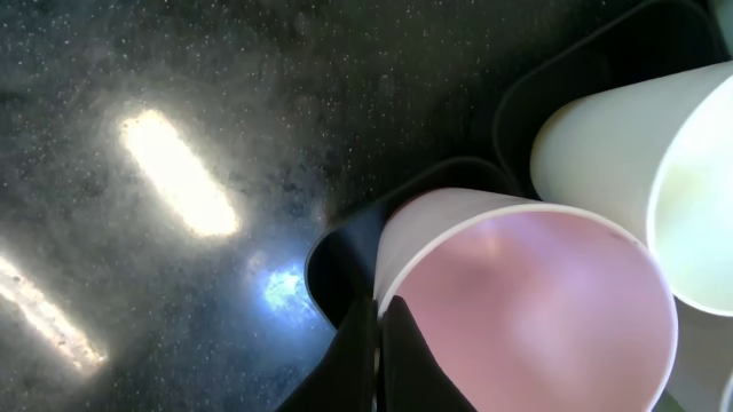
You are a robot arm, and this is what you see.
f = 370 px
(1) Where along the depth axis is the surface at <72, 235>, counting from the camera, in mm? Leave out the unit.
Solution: 173
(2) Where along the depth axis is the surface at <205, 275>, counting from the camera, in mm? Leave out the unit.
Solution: 183
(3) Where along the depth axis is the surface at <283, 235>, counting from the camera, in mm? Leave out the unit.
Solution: 183
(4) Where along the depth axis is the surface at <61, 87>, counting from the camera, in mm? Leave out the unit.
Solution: 159
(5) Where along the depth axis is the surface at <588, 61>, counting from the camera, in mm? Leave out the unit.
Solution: 178
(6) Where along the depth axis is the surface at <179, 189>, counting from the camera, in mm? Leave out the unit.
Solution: 174
